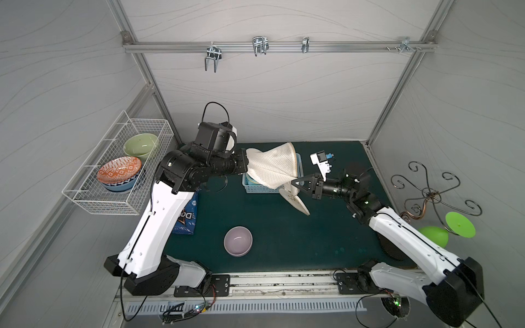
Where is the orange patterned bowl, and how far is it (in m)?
(129, 166), 0.659 m
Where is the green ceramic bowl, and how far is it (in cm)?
(140, 145), 75.4 cm
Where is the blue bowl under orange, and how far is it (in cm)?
(129, 184), 58.5 cm
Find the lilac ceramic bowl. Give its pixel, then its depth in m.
(238, 240), 0.854 m
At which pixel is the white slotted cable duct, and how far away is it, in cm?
(265, 305), 71.5 cm
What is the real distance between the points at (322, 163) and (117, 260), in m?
0.56
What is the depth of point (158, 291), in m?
0.41
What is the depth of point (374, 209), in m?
0.54
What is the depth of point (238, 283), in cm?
76.7
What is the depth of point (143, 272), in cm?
37.0
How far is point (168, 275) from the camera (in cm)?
42.9
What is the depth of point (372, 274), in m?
0.63
